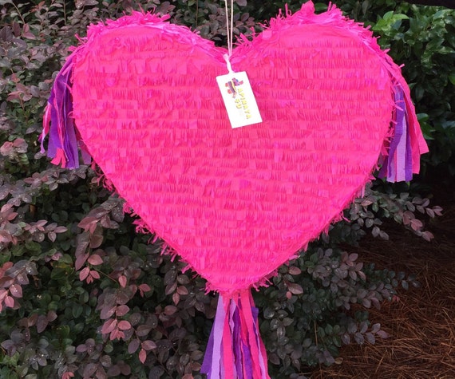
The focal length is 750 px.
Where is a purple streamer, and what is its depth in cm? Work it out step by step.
Position in the image: (63, 117)
Edges: (64, 166), (68, 57)
Span in the image = sqrt((68 - 64)**2 + (166 - 57)**2) = 109 px
True span ~ 18.2 cm
Distance = focal length * true span / span in the image = 750 * 18.2 / 109 = 125.2 cm
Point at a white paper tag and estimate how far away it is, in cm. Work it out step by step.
Position in the image: (239, 99)
Edges: (228, 73), (249, 124)
Span in the image = sqrt((249 - 228)**2 + (124 - 73)**2) = 55 px
True span ~ 8.5 cm
Distance = focal length * true span / span in the image = 750 * 8.5 / 55 = 115.9 cm
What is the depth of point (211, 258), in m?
1.238
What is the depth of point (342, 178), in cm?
119.9
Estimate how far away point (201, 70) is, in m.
1.193
